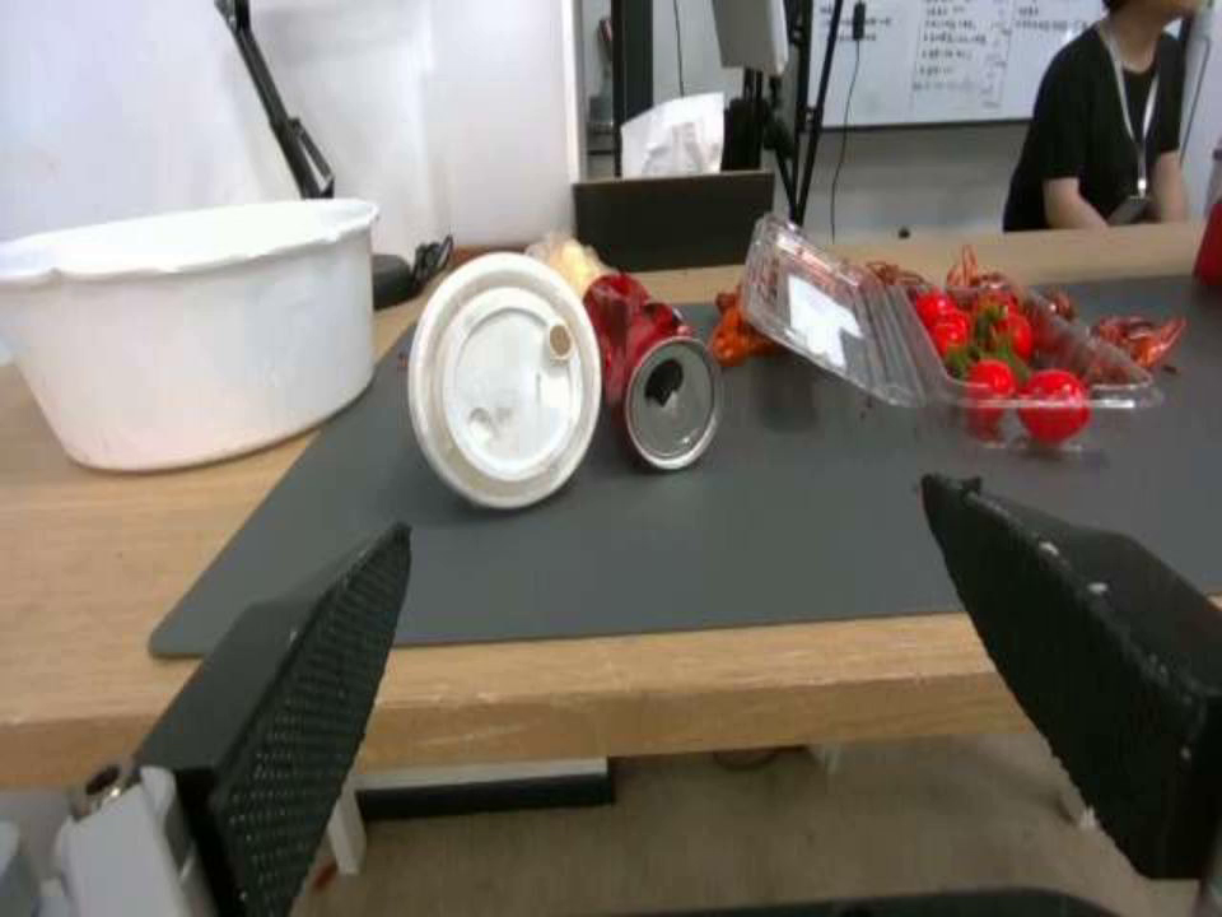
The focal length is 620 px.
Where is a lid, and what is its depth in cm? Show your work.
Pixel: (503, 364)
Edge pixels: (409, 380), (600, 380)
Span in pixels = 600 - 409 = 191 px
Real span ≈ 8.7 cm
Distance = focal length * real span / span in pixels = 620 * 8.7 / 191 = 28.2 cm
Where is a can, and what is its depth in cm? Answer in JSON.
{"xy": [660, 373], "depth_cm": 31.2}
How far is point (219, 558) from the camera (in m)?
0.28
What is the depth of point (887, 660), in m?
0.21
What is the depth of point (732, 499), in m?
0.30
